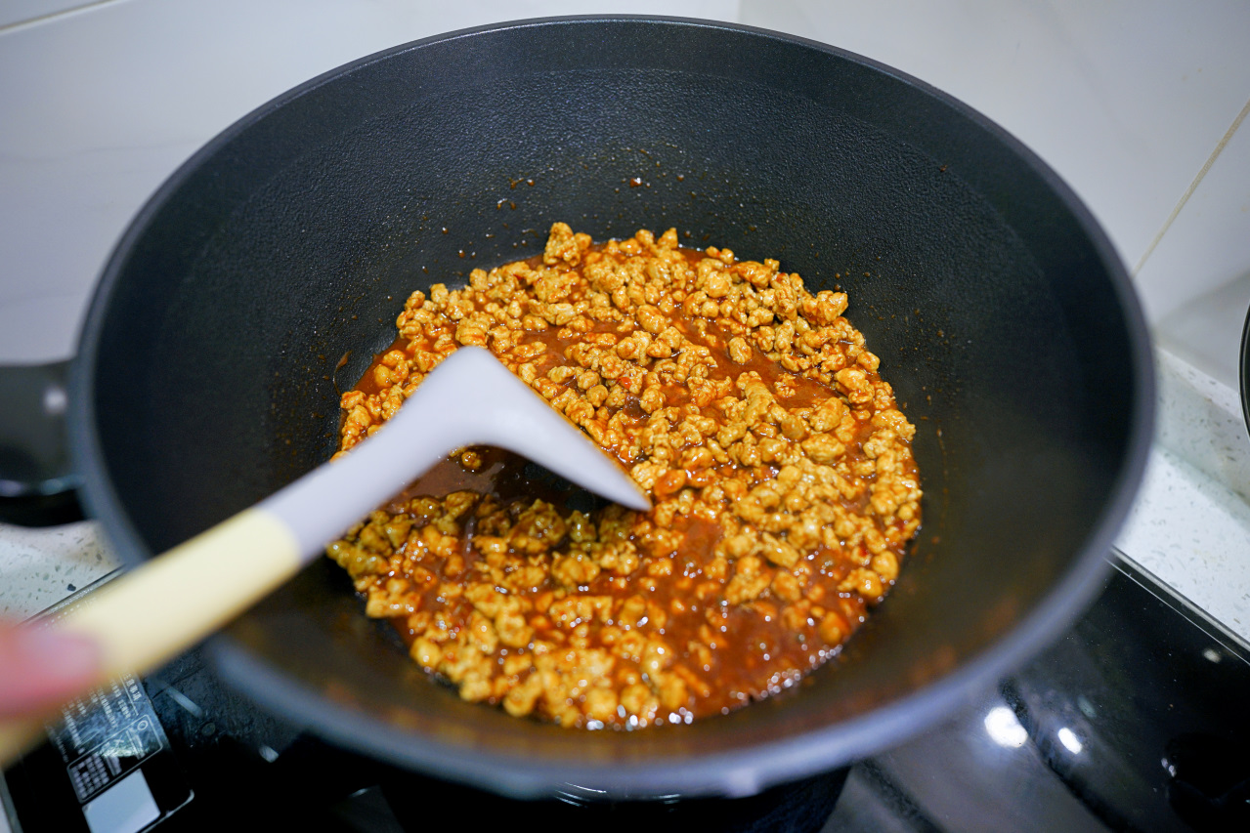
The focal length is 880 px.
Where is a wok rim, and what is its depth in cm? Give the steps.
Pixel: (698, 765)
Edges: (83, 487), (1110, 547)
Span in pixels = sqrt((1110 - 83)^2 + (547 - 487)^2) = 1029 px
Physical span: about 30.5 cm
Distance = focal length * physical span / span in pixels = 880 * 30.5 / 1029 = 26.1 cm
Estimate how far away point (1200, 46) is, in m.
0.378
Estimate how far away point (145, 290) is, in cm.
33.9
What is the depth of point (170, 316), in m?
0.353
